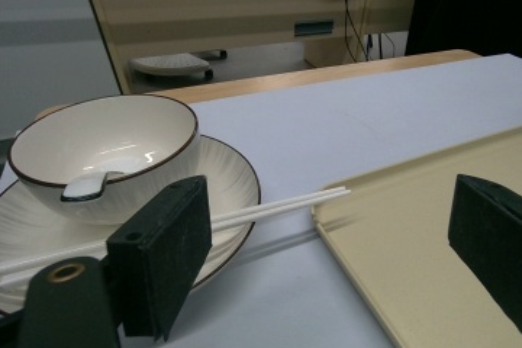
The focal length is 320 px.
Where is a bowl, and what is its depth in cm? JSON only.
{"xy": [99, 155], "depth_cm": 24.6}
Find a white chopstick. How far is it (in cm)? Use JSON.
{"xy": [234, 219], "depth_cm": 21.1}
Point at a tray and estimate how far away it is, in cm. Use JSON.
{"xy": [382, 228], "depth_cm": 25.3}
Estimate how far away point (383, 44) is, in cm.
179.7
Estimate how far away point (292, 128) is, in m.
0.366
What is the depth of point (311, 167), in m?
0.313
